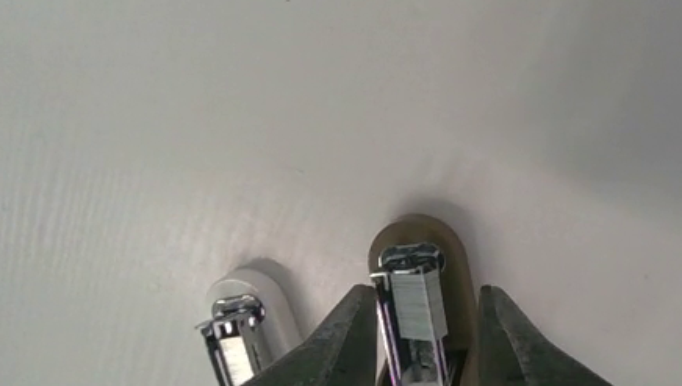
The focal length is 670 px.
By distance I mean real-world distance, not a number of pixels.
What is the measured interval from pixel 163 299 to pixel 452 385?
0.109m

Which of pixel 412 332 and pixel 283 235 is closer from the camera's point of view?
pixel 412 332

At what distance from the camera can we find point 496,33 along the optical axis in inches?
6.58

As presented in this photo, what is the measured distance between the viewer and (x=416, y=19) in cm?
17.5

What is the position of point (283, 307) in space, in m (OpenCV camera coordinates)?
(-0.017, 0.036, 0.213)

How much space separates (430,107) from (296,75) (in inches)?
1.59

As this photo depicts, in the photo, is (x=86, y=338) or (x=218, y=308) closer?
(x=218, y=308)

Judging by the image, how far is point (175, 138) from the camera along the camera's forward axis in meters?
0.218

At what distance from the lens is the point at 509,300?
0.126 metres

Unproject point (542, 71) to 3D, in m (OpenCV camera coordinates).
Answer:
(0.050, -0.031, 0.164)

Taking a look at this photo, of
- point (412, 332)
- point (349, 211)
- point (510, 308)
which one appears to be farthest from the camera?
point (349, 211)

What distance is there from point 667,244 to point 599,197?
0.021 meters

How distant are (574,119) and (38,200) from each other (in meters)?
0.186

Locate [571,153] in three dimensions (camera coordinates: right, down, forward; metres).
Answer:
(0.059, -0.010, 0.166)

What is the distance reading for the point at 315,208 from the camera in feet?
0.664

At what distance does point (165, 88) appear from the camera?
21.5cm

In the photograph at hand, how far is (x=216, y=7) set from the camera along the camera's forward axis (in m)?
0.200

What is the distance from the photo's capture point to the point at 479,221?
0.181 meters

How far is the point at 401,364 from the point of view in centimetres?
17.9

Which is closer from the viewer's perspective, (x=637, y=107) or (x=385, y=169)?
(x=637, y=107)

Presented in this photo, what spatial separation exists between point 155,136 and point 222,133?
0.025m

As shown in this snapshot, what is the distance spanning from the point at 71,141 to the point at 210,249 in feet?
0.197

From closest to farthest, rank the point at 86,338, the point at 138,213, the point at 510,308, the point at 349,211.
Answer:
the point at 510,308
the point at 349,211
the point at 138,213
the point at 86,338
